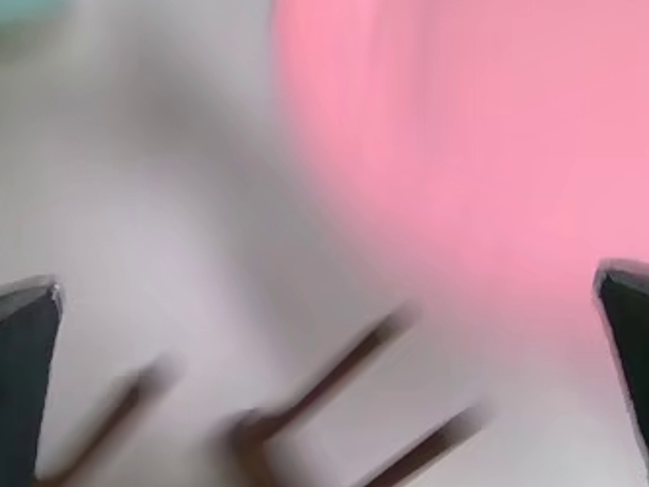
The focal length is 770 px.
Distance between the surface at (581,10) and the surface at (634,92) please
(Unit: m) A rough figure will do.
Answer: About 0.03 meters
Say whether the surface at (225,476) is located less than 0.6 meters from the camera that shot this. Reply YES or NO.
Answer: YES
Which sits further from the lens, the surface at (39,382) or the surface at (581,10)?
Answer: The surface at (581,10)
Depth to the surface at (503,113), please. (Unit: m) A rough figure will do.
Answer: About 0.24 meters
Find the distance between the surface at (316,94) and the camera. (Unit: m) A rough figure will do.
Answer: About 0.24 meters
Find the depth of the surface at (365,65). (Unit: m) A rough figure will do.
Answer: About 0.24 meters
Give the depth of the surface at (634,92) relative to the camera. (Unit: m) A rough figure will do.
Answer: About 0.23 meters
